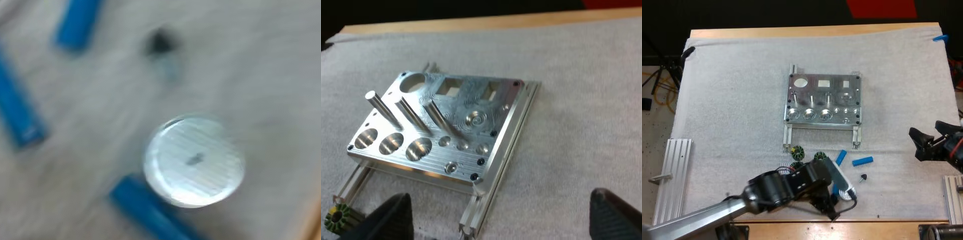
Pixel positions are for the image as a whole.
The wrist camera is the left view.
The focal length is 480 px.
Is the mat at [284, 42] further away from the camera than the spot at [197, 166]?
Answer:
Yep
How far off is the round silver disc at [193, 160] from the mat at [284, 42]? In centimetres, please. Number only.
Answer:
10.0
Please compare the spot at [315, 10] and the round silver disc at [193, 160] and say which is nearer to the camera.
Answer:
round silver disc at [193, 160]
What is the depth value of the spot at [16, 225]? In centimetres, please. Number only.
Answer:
25.5
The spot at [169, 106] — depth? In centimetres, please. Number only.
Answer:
27.5
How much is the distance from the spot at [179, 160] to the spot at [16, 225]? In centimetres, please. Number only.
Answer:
9.0
